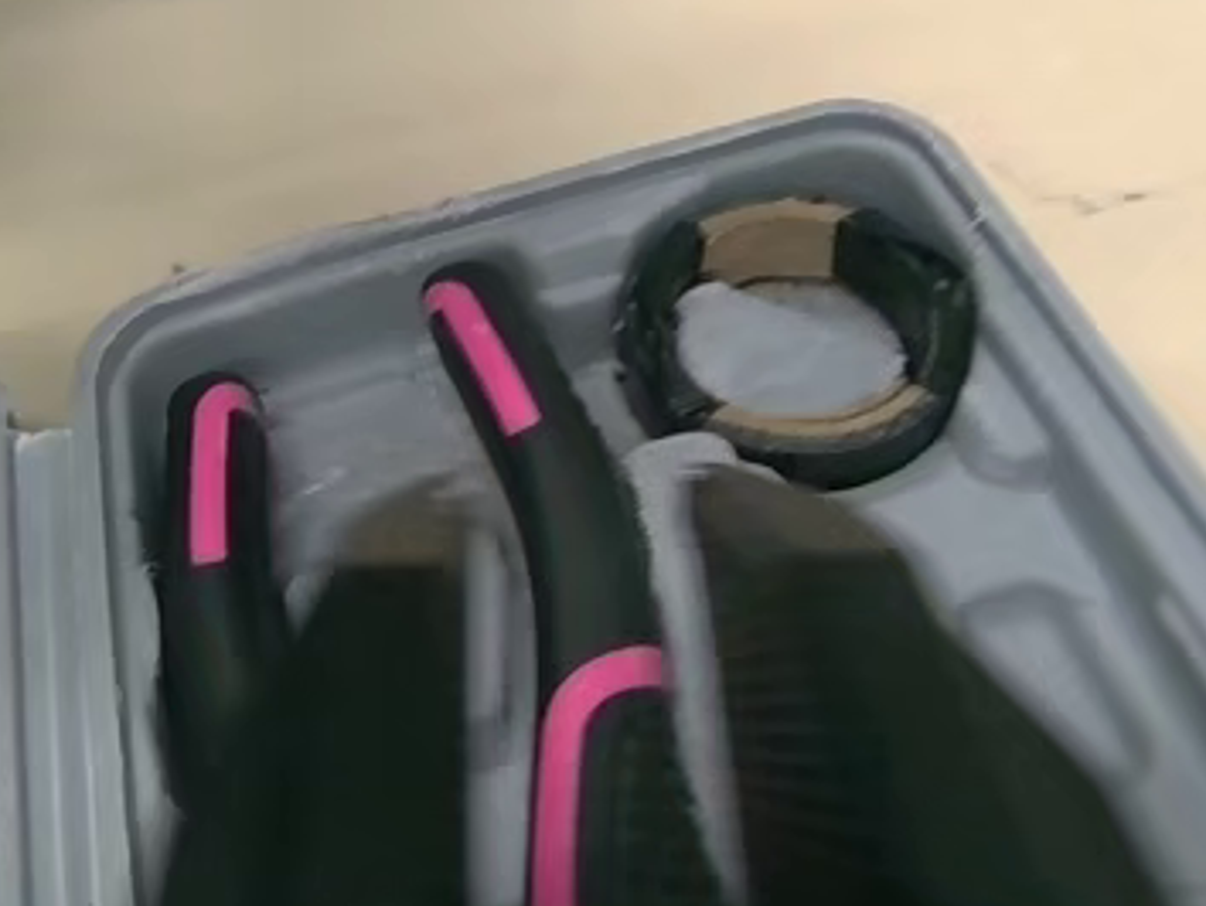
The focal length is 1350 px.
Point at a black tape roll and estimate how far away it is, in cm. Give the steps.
Position in the image: (795, 240)
Opposite edges: (634, 274), (958, 390)
Size in the image = √((958 - 634)² + (390 - 274)²) = 344 px
Physical size ≈ 4.3 cm
Depth = focal length × physical size / size in the image = 1350 × 4.3 / 344 = 16.9 cm
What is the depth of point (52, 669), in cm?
15.2
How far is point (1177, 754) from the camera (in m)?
0.133
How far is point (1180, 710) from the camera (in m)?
0.136
